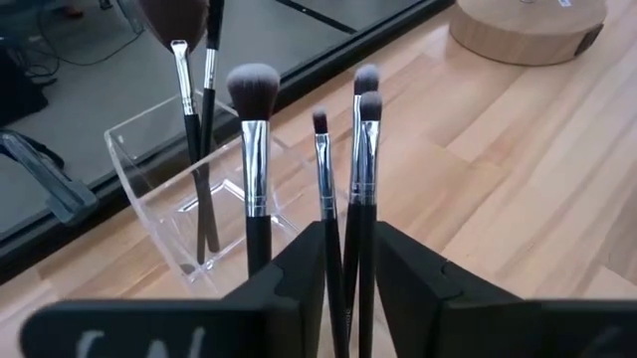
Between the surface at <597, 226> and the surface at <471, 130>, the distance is 108mm.
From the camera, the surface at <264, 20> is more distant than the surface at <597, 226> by 1936mm.
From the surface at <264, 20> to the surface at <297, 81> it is 2126mm.
